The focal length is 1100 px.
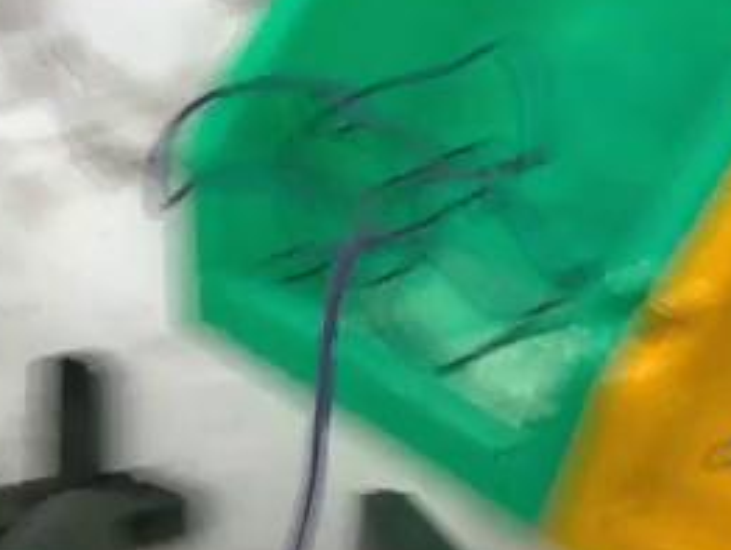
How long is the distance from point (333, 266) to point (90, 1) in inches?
5.78

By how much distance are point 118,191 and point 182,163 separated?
0.10 meters

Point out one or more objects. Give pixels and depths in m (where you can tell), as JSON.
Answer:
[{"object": "thin purplish cable", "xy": [316, 448]}, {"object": "orange bin", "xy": [718, 534], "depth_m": 0.269}, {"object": "green bin", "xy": [352, 367], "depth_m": 0.286}]

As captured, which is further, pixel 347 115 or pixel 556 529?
pixel 347 115

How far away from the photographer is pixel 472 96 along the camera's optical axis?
33.9cm

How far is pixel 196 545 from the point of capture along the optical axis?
33.2 cm

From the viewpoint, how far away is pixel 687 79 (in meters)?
0.32

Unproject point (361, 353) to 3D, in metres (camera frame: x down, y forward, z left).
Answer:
(0.021, 0.284, 0.001)

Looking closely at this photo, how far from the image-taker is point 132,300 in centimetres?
36.2

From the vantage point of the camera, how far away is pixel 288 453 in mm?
331

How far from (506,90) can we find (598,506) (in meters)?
0.14

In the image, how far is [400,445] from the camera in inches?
11.35

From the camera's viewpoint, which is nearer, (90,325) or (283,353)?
(283,353)

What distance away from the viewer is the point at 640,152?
1.049 ft

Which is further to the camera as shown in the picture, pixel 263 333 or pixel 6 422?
pixel 6 422

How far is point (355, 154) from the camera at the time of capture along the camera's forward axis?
331 millimetres

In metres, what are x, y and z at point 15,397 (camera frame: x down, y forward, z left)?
(0.042, 0.366, 0.120)

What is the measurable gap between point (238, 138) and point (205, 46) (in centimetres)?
11.1
